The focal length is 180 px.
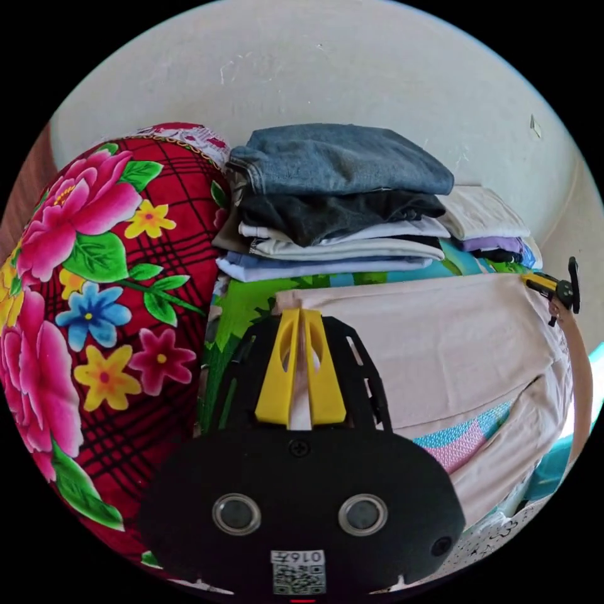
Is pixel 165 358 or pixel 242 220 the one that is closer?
pixel 165 358

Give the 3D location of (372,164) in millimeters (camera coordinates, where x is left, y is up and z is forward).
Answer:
(-117, 244, 231)

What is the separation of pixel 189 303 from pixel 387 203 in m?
0.35

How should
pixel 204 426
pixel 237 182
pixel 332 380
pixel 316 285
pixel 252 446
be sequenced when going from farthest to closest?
pixel 237 182, pixel 316 285, pixel 204 426, pixel 332 380, pixel 252 446

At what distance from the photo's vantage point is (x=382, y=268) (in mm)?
365

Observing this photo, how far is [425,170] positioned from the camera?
0.23 metres

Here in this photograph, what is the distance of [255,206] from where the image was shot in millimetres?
231

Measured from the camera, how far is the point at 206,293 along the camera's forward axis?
0.853 ft

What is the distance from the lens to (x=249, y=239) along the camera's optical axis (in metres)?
0.31

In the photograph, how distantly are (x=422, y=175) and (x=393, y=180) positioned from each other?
7.6cm

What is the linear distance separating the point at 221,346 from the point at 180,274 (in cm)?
13.3

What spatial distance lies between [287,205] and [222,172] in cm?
30.0

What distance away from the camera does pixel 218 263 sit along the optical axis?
30.8cm

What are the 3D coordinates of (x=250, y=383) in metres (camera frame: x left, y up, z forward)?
(0.024, -0.033, 0.072)

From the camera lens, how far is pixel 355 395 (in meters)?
0.07

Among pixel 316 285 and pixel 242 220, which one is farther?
pixel 316 285

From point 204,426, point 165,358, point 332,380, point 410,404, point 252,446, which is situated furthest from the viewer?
point 410,404

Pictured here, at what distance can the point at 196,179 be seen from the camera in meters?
0.28

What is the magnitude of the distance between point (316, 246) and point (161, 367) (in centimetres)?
29.3

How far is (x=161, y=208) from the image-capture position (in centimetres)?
22.1

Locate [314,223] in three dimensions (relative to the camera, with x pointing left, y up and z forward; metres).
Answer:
(-0.013, 0.115, 0.229)

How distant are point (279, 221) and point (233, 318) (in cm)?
18.2

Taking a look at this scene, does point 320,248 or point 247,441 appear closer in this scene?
point 247,441
